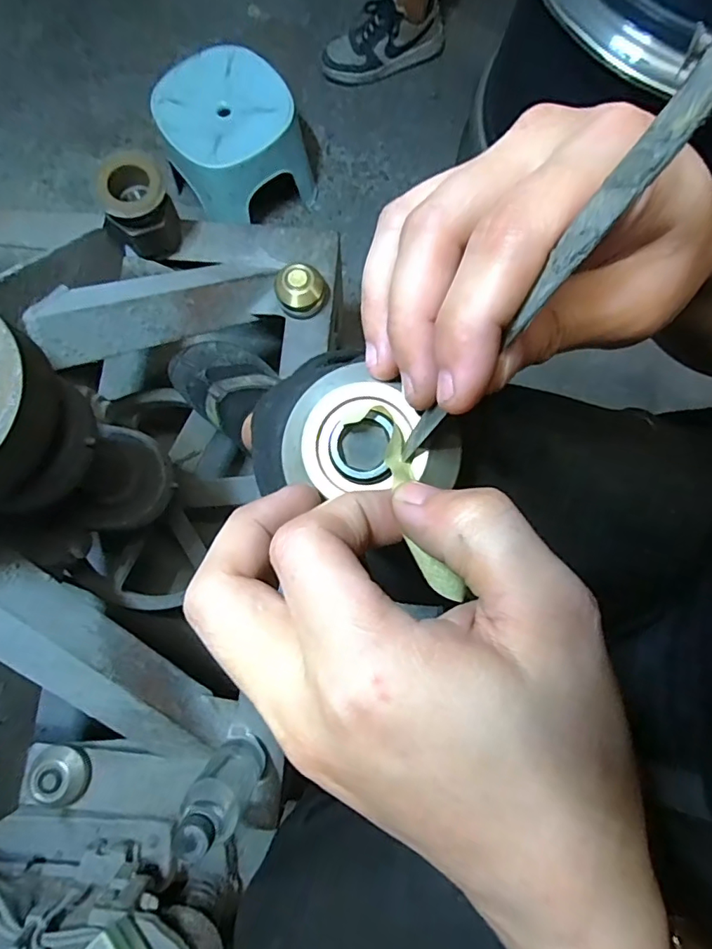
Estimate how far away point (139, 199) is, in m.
0.628
